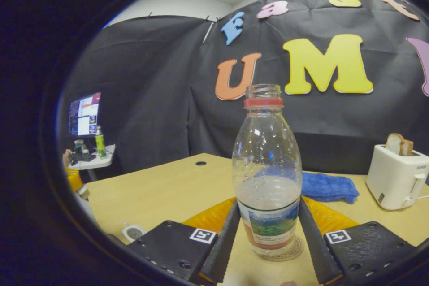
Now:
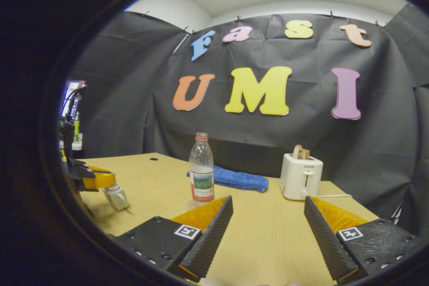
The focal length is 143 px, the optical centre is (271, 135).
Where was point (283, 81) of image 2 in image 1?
[356, 50]
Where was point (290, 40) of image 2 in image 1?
[340, 9]
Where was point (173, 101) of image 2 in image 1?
[216, 91]
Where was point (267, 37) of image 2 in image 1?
[311, 7]
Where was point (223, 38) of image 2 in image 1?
[258, 15]
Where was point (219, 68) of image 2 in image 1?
[264, 45]
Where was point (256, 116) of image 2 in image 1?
[330, 96]
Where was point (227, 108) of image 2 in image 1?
[288, 90]
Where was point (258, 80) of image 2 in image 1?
[323, 51]
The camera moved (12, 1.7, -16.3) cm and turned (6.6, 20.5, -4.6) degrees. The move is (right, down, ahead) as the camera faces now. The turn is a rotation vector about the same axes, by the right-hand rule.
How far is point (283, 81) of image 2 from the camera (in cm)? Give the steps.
Same point in image 1: (356, 50)
Lens distortion: too large to triangulate
Depth by eye ≈ 67.7 cm
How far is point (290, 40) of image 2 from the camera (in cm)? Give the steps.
Same point in image 1: (340, 9)
Lens distortion: too large to triangulate
Depth by eye ≈ 71.8 cm
